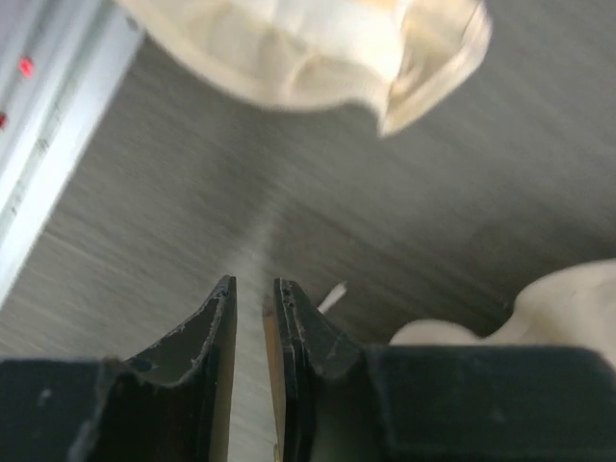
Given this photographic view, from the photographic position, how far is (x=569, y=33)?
0.818ft

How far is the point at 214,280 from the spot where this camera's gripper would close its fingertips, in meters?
0.12

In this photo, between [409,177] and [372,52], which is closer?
[372,52]

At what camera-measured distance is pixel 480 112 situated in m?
0.25

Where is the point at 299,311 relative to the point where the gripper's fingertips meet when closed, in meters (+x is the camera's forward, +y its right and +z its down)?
(-0.044, 0.015, 0.001)

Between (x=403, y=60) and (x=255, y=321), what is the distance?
0.570 feet

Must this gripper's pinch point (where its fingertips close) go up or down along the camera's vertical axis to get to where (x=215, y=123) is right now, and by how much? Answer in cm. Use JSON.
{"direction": "up", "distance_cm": 8.0}

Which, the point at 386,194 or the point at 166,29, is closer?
the point at 166,29

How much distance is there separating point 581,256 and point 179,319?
10.48 inches

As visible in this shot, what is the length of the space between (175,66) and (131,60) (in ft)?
0.08

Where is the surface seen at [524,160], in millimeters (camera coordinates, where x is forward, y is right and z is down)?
(265, 131, -43)

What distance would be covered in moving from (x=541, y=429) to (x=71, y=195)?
25.4 cm

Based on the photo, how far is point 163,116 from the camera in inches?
8.94

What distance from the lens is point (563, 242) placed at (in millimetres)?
285

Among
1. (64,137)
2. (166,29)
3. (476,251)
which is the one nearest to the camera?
(166,29)

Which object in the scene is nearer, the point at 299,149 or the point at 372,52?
the point at 372,52

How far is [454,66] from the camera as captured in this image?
19.1 cm

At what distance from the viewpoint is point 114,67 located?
0.22 metres

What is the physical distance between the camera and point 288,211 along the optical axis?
0.25 m

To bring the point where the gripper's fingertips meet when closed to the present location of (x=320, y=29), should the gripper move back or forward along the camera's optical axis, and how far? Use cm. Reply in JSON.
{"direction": "forward", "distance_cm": 3.6}

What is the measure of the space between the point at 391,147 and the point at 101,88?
16.9 centimetres

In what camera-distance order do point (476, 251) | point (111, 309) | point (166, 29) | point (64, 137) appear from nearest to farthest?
point (166, 29)
point (64, 137)
point (111, 309)
point (476, 251)

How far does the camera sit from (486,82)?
24.9cm

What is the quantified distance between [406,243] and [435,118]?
7.6 centimetres

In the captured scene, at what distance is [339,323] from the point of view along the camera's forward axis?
27.7cm

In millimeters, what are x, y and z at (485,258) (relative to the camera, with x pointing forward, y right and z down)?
(280, 114, 18)

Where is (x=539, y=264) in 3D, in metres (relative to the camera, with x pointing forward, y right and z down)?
(0.287, 0.151, 0.022)
